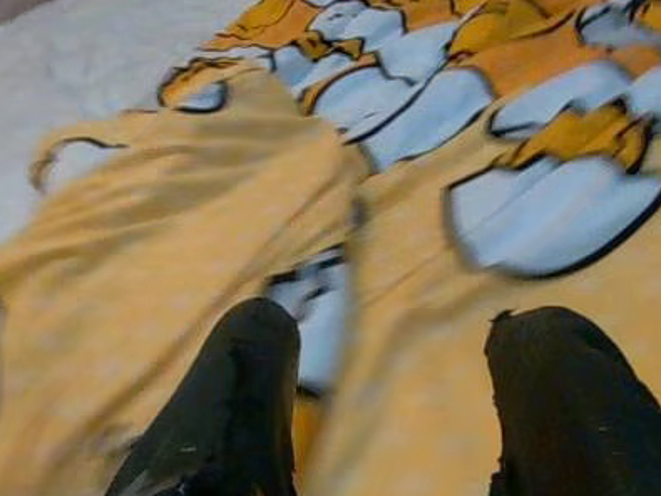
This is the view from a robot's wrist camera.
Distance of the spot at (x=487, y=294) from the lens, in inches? Looks like 14 inches.
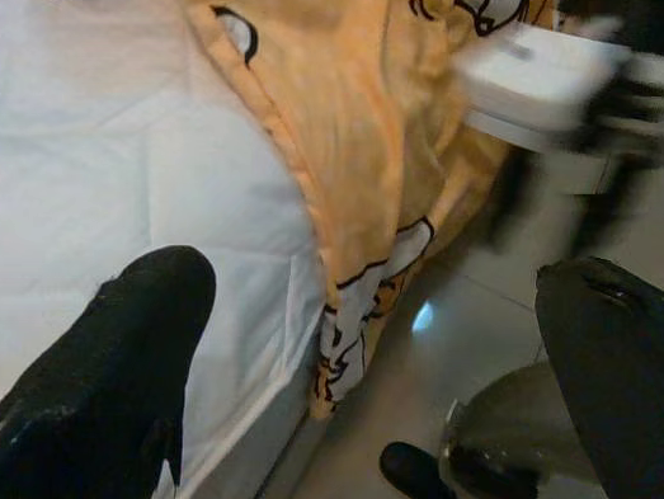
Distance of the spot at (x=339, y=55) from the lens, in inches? Looks like 14 inches.
